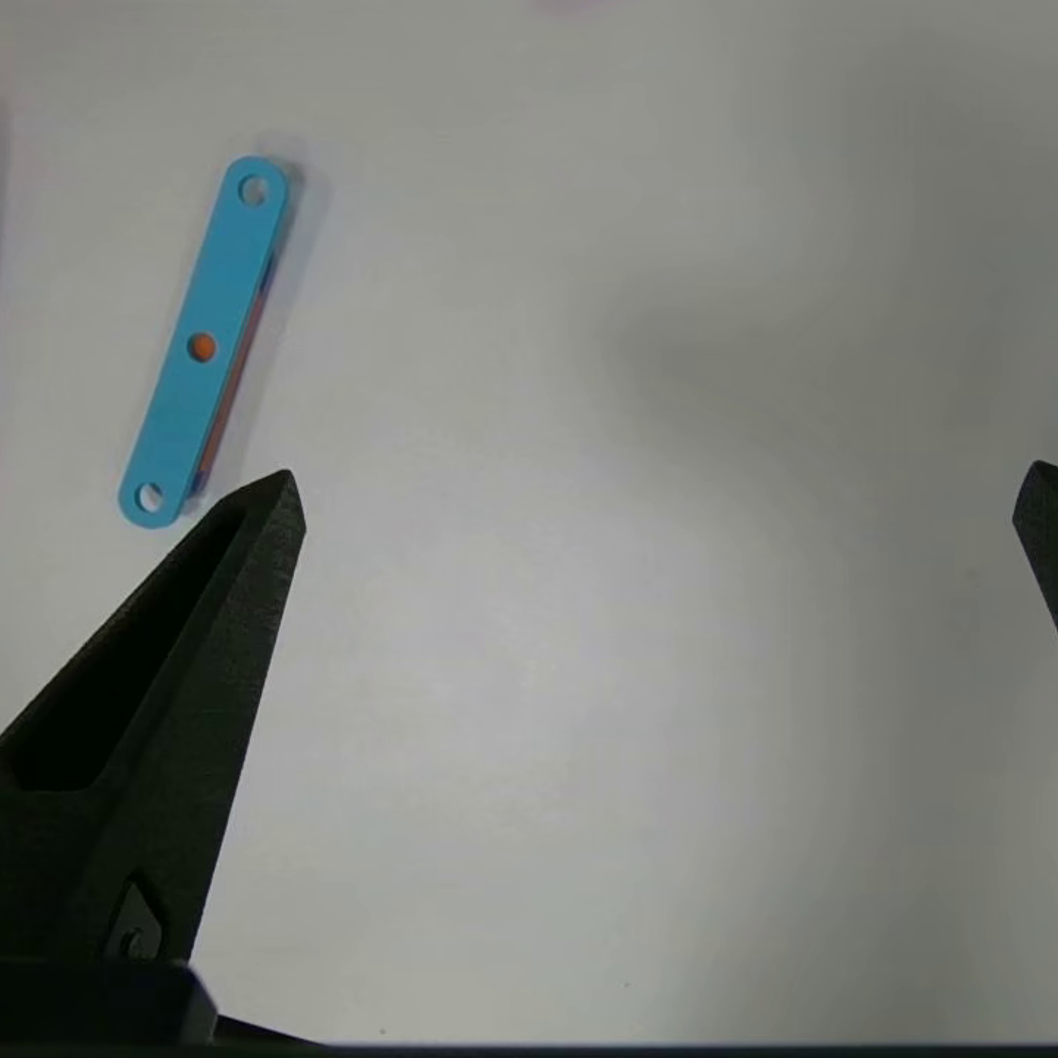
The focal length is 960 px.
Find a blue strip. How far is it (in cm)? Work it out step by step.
Pixel: (243, 225)
Edge pixels: (147, 526), (268, 161)
Size in pixels = sqrt((268 - 147)^2 + (526 - 161)^2) = 385 px
True size: about 11.8 cm
Depth = focal length * true size / size in pixels = 960 * 11.8 / 385 = 29.4 cm
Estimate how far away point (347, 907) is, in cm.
32.4
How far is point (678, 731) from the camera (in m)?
0.307
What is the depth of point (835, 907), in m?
0.309
